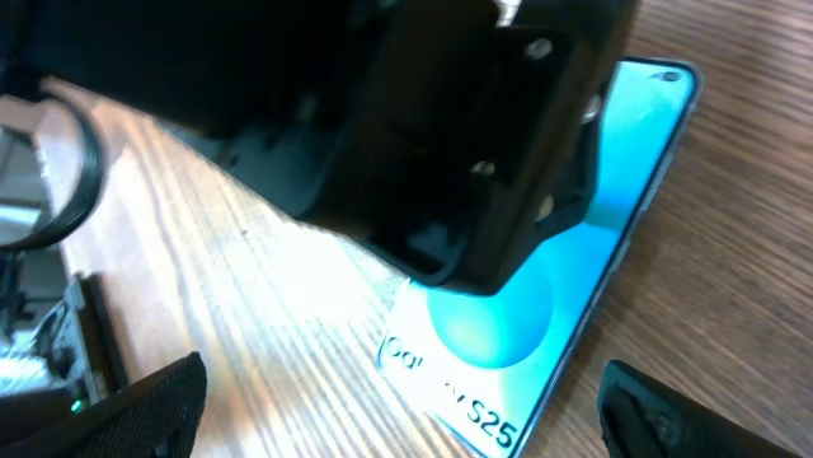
Is the phone at (470,368) to the gripper's left or to its right?
right
Measured only along the gripper's pointing direction, how far away from the fingertips is the phone at (470,368), in mm? Digits only.
50
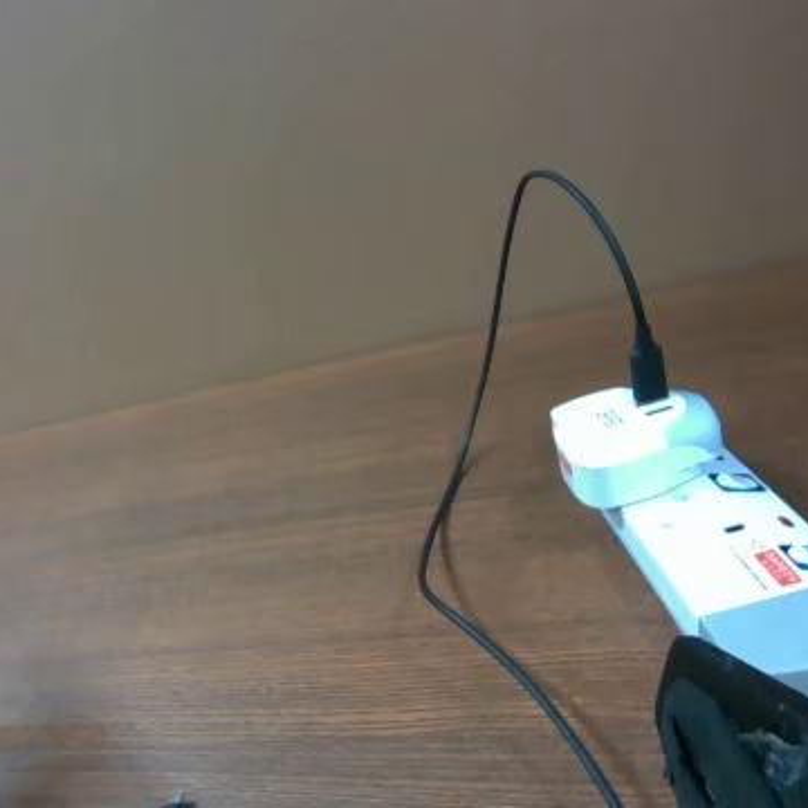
Is the white plug at (634,447) to the gripper's left or to its right?
right
Measured only along the gripper's pointing direction, how far away from the fingertips is the white plug at (634,447), in mm? Digits only.
209
